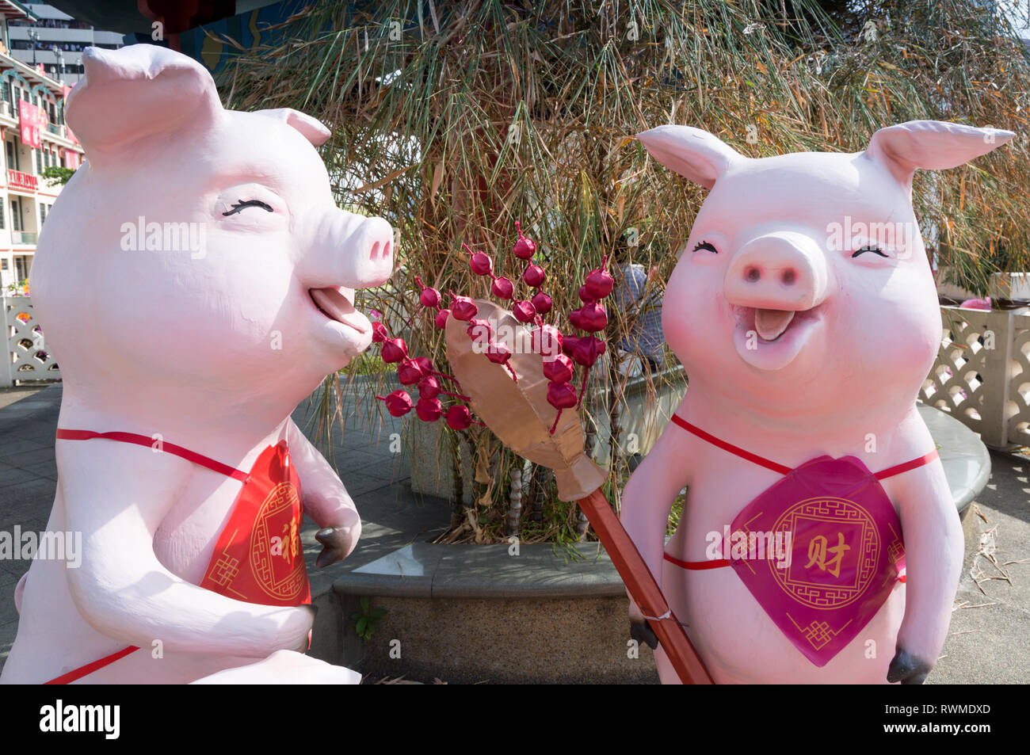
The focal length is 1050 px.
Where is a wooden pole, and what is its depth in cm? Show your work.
Pixel: (644, 589)
Endpoints: (590, 494), (700, 682)
Span in the image = √((700 - 590)² + (682 - 494)²) = 218 px
Actual span ≈ 48.7 cm
Distance from the camera = focal length · actual span / span in the image = 1050 · 48.7 / 218 = 234.6 cm
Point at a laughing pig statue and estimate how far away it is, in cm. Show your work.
Pixel: (803, 417)
Endpoints: (799, 681), (810, 154)
Span in the image = √((810 - 799)² + (681 - 154)²) = 527 px
Actual span ≈ 119.5 cm
Distance from the camera = focal length · actual span / span in the image = 1050 · 119.5 / 527 = 238.1 cm
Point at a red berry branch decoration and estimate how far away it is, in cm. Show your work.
Pixel: (495, 349)
Endpoints: (376, 397), (611, 291)
Span in the image = √((611 - 376)² + (397 - 291)²) = 258 px
Actual span ≈ 53.7 cm
Distance from the camera = focal length · actual span / span in the image = 1050 · 53.7 / 258 = 218.5 cm
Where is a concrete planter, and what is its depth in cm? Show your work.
Pixel: (494, 617)
Endpoints: (318, 617), (649, 648)
Span in the image = √((649 - 318)² + (648 - 617)²) = 332 px
Actual span ≈ 113.2 cm
Distance from the camera = focal length · actual span / span in the image = 1050 · 113.2 / 332 = 358.0 cm
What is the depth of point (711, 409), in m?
2.524
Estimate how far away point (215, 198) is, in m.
2.249
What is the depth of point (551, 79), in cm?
368.3
